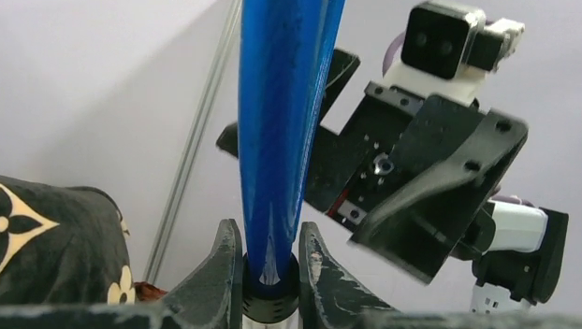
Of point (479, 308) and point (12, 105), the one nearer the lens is point (479, 308).
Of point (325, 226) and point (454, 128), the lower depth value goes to point (454, 128).
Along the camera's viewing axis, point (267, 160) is 81mm out.
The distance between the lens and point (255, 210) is 91mm.
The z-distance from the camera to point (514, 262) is 522mm.
